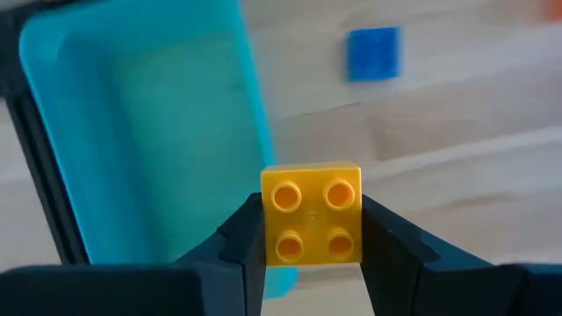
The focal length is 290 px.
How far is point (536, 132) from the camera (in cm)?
20.3
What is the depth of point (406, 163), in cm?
21.5
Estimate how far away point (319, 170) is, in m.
0.085
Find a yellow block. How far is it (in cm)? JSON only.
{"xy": [313, 213], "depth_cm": 8.6}
